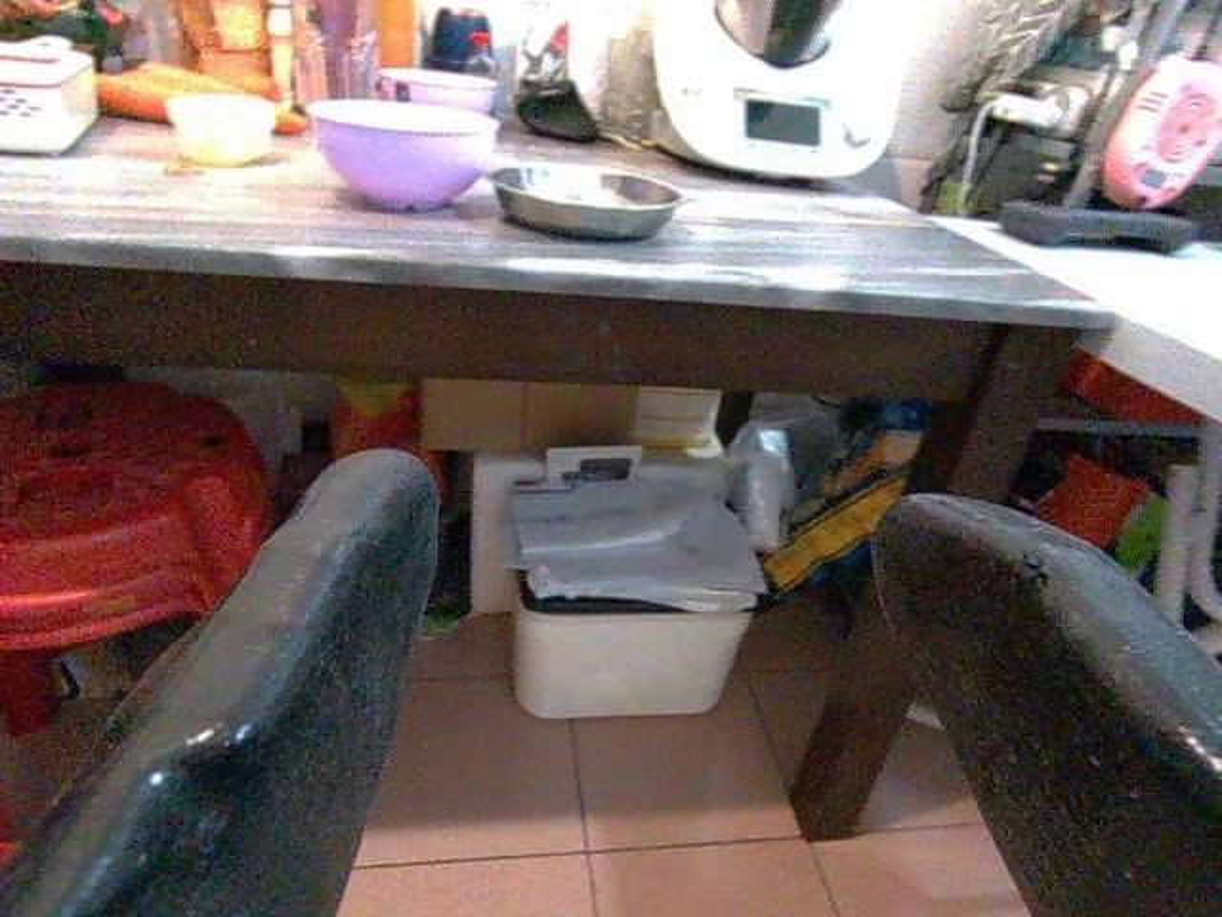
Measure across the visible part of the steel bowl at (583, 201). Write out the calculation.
True span ≈ 13.0 cm
Opposite edges: (497, 193), (672, 210)
Span in pixels = √((672 − 497)² + (210 − 193)²) = 176 px
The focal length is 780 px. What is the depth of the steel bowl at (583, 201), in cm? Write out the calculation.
Distance from the camera = focal length × true span / span in pixels = 780 × 13.0 / 176 = 57.6 cm
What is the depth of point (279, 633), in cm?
6.3
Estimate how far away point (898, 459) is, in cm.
105.3
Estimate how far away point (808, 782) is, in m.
0.967
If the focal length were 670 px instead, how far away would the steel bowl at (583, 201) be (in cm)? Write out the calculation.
Distance from the camera = focal length × true span / span in pixels = 670 × 13.0 / 176 = 49.5 cm
